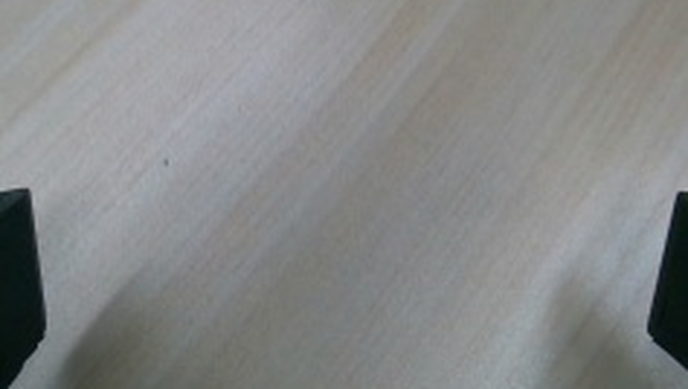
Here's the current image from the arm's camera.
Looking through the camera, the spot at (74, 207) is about 111 mm away.
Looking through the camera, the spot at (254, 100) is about 122 mm away.
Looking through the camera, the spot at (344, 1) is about 132 mm away.
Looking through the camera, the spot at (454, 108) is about 124 mm away.
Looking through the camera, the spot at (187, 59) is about 124 mm away.
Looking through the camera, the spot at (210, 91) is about 122 mm away.
